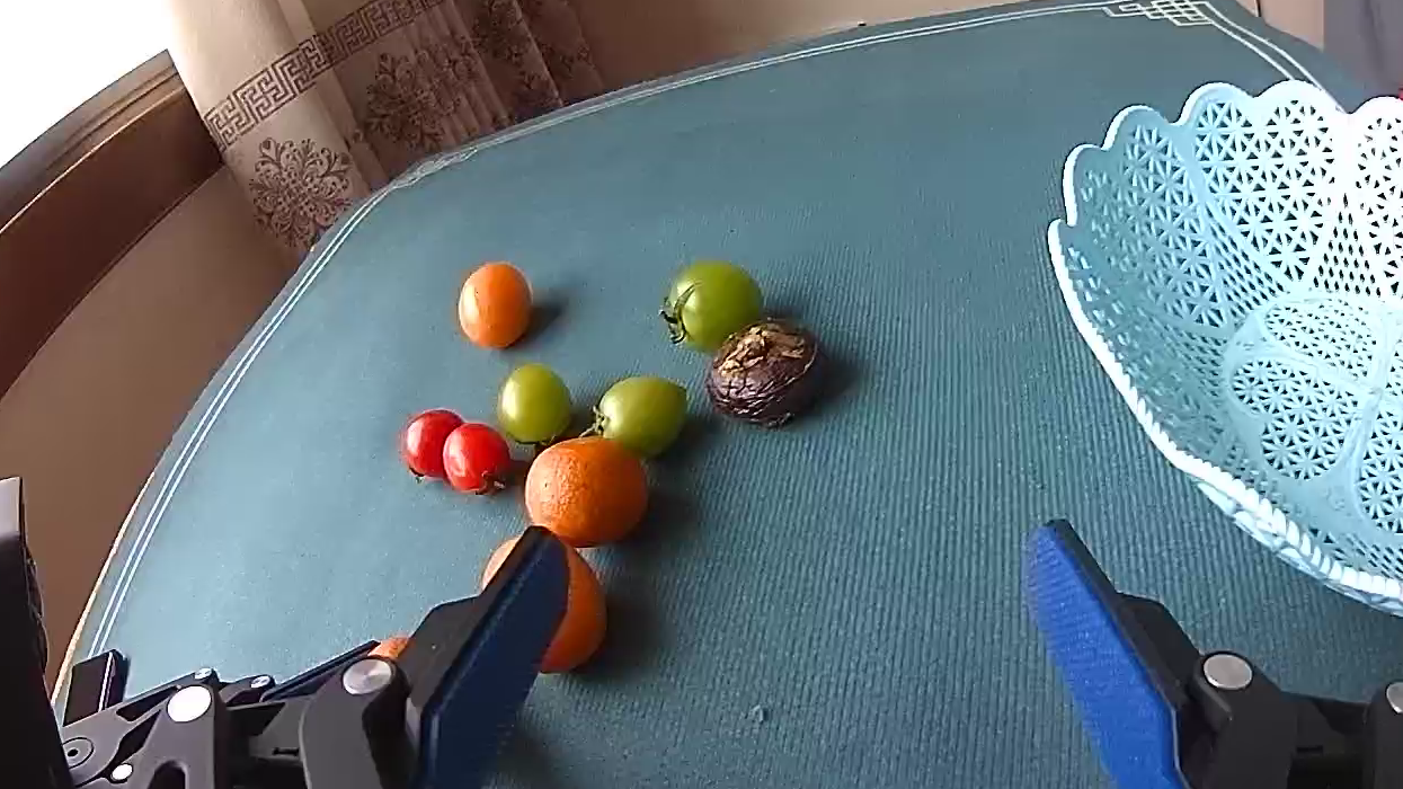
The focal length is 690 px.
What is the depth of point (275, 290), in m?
0.65
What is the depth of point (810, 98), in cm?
43.1
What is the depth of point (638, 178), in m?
0.41
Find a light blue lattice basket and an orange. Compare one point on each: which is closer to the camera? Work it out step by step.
Light blue lattice basket: pixel (1357, 357), depth ≈ 16.9 cm
Orange: pixel (587, 485), depth ≈ 19.3 cm
Comparison: 16.9 < 19.3
Answer: light blue lattice basket
